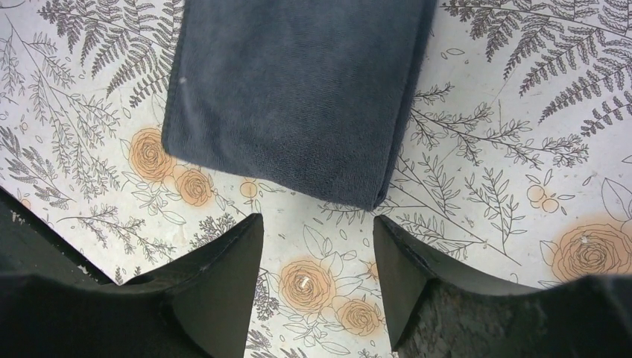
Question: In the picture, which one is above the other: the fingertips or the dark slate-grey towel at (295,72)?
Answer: the dark slate-grey towel at (295,72)

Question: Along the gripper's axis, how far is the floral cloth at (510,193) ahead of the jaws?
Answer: 33mm

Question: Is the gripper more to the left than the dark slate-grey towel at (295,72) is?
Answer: no

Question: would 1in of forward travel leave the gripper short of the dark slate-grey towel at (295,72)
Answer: yes

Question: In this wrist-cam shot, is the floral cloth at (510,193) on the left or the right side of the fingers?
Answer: right

